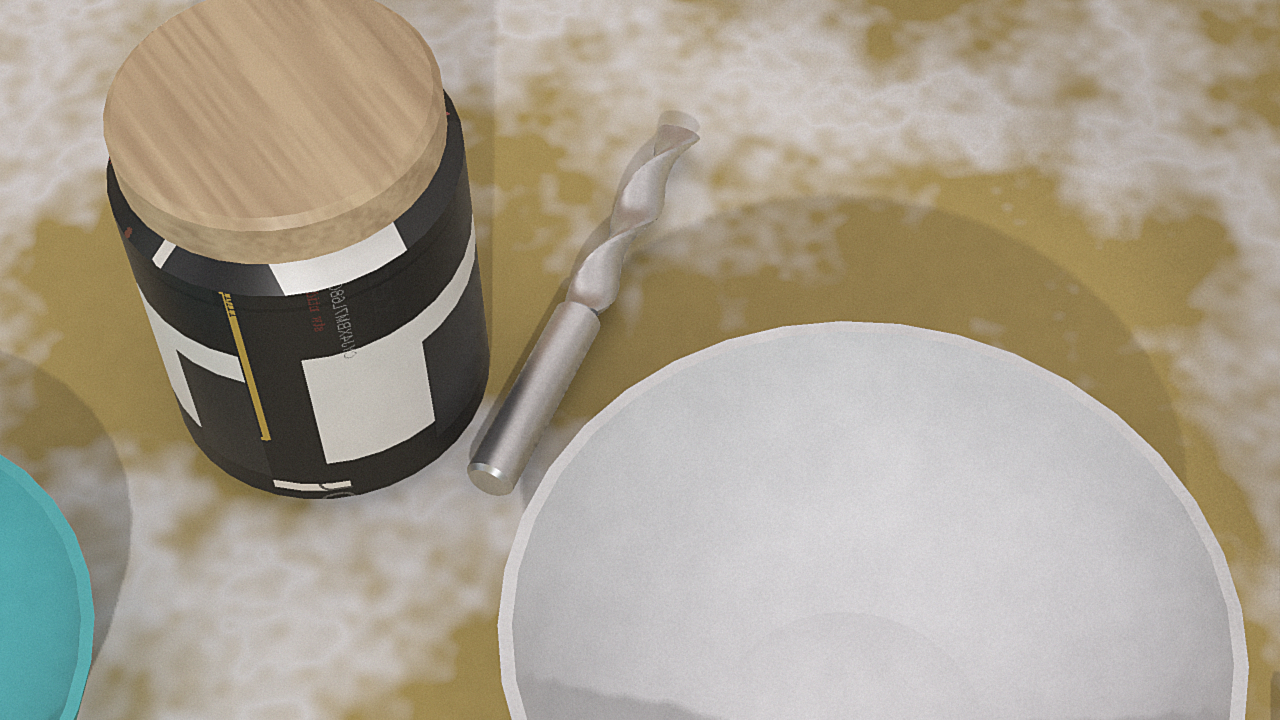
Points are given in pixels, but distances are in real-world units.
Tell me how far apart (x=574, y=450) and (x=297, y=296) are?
2.74 inches

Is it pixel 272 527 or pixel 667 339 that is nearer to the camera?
pixel 272 527

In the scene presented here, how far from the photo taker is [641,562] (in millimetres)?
472

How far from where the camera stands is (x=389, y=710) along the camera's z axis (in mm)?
475

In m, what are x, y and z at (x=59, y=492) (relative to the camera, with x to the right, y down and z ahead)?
(-0.148, 0.034, 0.512)

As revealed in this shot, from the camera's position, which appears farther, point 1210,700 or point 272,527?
point 272,527

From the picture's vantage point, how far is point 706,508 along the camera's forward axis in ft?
1.577

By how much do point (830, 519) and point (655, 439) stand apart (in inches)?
2.05

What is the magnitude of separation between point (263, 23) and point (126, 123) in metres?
0.041

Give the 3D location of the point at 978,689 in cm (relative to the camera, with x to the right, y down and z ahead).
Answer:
(7.9, 7.7, 47.2)

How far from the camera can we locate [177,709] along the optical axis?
0.476 metres

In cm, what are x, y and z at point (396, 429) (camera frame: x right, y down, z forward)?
(-5.9, 1.7, 48.9)

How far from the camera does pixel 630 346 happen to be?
0.538 metres

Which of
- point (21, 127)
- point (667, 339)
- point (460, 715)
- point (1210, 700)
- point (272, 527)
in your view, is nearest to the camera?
point (1210, 700)

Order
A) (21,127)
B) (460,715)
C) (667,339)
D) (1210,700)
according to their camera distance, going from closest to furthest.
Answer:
(1210,700), (460,715), (667,339), (21,127)

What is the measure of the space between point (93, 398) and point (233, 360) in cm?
8.8

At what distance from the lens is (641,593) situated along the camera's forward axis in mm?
471

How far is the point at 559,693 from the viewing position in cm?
44.0

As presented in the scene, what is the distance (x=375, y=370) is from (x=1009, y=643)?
16.2 centimetres

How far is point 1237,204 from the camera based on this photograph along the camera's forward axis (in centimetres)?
56.5

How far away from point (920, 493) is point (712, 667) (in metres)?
0.065

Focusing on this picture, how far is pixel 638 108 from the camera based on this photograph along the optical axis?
589 mm
